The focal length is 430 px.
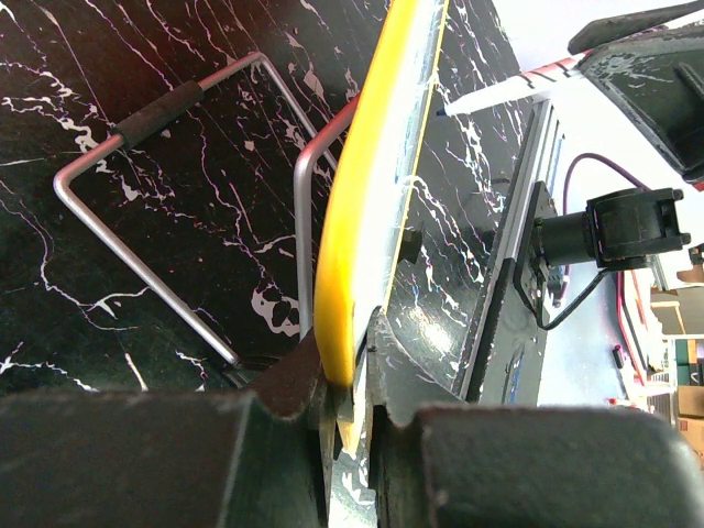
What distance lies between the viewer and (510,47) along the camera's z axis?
61.8 centimetres

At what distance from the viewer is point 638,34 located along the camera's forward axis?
0.171 m

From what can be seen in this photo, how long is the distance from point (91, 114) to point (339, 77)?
180 mm

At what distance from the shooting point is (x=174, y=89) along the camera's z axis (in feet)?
0.695

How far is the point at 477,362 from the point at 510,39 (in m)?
0.507

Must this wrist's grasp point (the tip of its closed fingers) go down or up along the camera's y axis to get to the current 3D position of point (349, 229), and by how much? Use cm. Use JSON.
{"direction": "up", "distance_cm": 2.6}

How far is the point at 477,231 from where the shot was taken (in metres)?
0.448

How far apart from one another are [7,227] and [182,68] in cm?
11.5

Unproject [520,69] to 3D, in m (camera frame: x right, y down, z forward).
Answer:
(0.266, -0.315, 0.676)

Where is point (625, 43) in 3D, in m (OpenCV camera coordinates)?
(0.106, -0.088, 0.166)

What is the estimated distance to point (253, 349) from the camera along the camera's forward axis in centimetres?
22.7

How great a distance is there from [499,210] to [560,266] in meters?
0.175

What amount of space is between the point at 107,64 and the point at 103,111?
0.076 feet

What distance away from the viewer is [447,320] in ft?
1.236

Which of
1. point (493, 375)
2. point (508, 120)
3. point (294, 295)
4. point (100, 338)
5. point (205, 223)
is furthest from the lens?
point (508, 120)

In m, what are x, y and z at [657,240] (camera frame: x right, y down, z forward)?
(0.313, -0.028, 0.437)

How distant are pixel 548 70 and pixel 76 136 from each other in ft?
0.667

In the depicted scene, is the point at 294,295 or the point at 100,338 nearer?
the point at 100,338

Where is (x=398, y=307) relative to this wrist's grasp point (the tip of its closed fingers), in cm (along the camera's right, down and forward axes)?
(3.6, 1.1, 17.8)

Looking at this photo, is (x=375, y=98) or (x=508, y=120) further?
(x=508, y=120)

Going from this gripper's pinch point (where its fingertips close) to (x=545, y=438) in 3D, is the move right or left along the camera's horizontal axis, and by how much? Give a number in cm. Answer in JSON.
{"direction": "right", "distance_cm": 1.6}

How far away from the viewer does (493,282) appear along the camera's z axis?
0.448 m

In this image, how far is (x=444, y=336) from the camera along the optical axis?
37.0 centimetres

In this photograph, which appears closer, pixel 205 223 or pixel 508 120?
pixel 205 223

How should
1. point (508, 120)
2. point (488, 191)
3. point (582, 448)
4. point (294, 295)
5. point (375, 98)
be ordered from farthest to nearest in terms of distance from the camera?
point (508, 120) → point (488, 191) → point (294, 295) → point (375, 98) → point (582, 448)

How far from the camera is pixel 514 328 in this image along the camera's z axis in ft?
1.513

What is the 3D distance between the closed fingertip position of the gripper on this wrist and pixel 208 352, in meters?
0.093
